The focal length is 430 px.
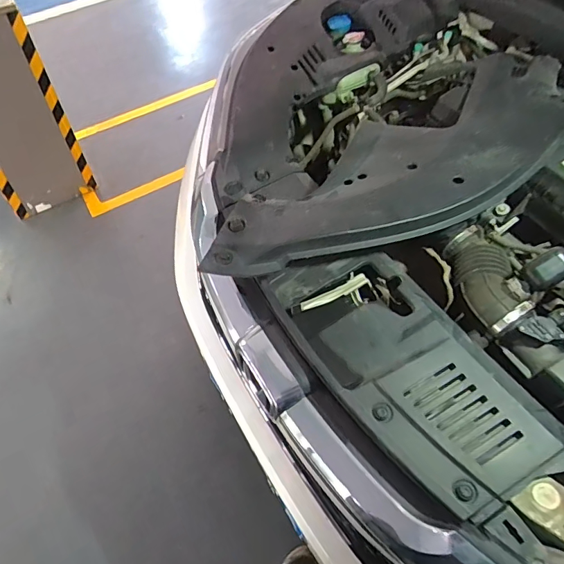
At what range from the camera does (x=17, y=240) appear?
1.90 metres

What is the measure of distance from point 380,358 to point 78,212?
5.921 feet

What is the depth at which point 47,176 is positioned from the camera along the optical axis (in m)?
1.89

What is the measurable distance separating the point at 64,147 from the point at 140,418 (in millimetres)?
1238

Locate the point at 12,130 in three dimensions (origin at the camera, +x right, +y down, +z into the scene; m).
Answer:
(-1.126, -0.631, 1.680)

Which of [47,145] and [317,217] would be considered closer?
[317,217]

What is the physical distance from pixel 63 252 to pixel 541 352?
6.033 feet

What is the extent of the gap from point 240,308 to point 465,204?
1.416 feet

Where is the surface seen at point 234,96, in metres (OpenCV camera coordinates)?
(-0.111, -0.418, 0.971)

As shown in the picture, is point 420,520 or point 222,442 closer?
point 420,520

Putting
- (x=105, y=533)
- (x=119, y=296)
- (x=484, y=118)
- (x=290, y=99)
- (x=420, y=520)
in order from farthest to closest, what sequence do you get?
(x=119, y=296) > (x=105, y=533) > (x=290, y=99) > (x=484, y=118) > (x=420, y=520)

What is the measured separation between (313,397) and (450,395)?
19.7 centimetres

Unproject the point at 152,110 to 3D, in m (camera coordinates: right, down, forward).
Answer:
(-0.737, -0.963, 2.358)

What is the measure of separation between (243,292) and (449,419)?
1.232ft

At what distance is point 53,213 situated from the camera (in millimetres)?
1992

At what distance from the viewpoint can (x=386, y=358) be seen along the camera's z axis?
681mm

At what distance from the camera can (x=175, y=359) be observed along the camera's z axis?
161.0 centimetres

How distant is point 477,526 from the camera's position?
56.3 centimetres

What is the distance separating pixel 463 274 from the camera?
769 mm

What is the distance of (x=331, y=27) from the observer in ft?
3.55

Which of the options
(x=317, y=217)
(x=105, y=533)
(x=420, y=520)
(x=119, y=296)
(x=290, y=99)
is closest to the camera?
(x=420, y=520)

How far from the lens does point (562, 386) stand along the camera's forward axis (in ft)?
2.10

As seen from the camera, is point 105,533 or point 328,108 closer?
point 328,108
